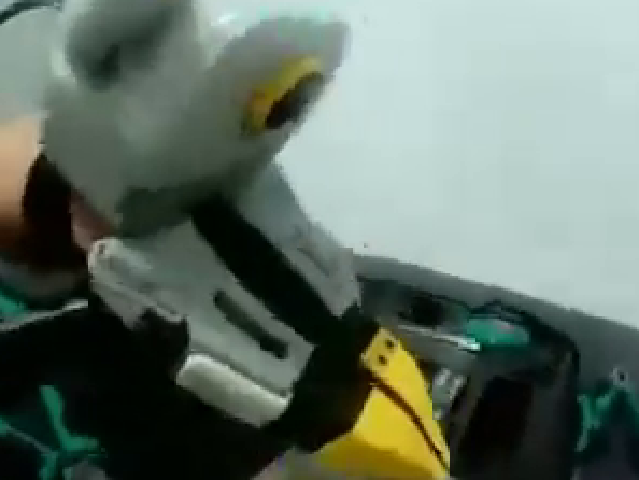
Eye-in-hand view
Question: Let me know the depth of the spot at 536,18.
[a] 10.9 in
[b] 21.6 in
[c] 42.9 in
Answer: [b]

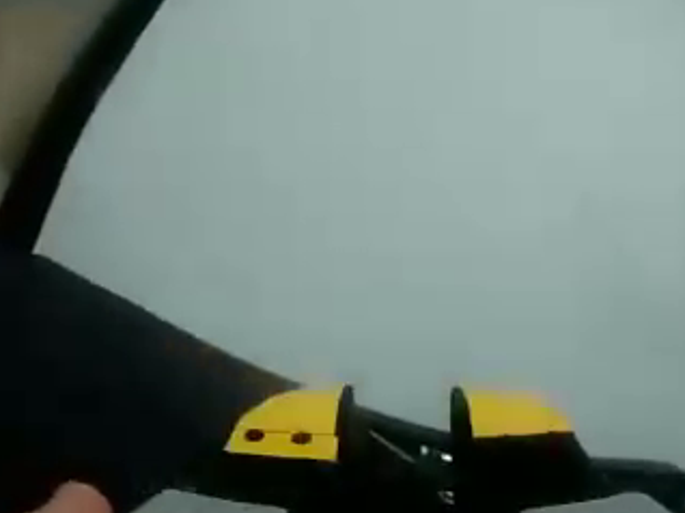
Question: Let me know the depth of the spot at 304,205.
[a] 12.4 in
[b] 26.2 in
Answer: [b]

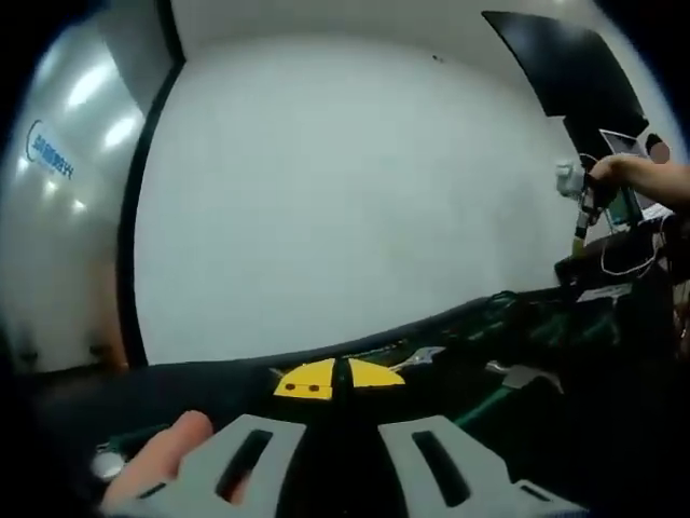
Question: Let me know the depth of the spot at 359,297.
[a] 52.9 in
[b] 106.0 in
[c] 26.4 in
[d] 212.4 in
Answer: [c]

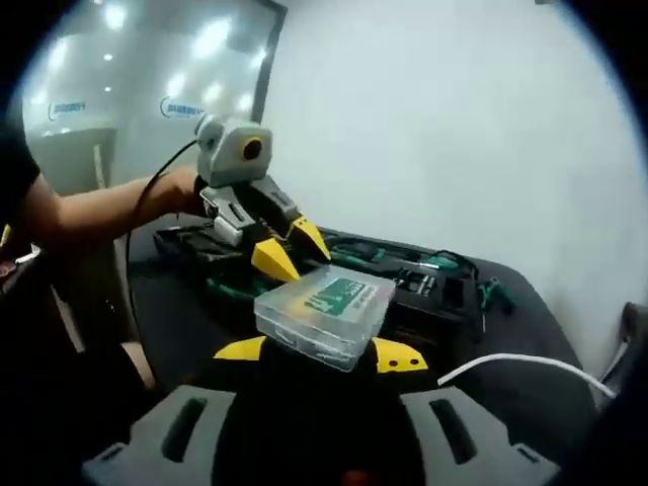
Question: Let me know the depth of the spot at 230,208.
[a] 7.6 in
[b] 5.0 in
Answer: [a]

